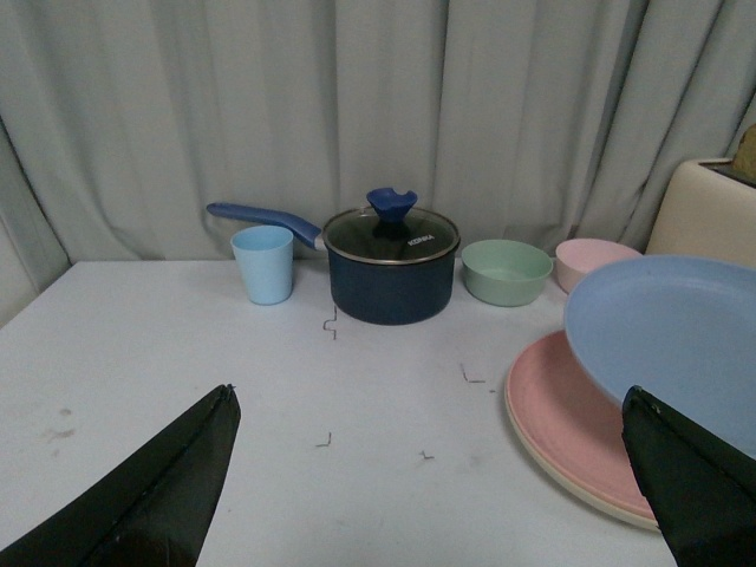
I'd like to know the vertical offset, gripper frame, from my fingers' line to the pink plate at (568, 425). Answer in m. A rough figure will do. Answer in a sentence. In gripper coordinates, the vertical delta from the gripper's pointing axis to the pink plate at (568, 425) is 0.25 m down.
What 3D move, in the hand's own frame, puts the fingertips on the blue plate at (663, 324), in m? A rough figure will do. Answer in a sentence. The fingertips will meet the blue plate at (663, 324) after a gripper-frame move of 0.25 m to the right, 0.17 m down and 0.27 m forward.
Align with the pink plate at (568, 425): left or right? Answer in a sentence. The pink plate at (568, 425) is positioned to the gripper's right.
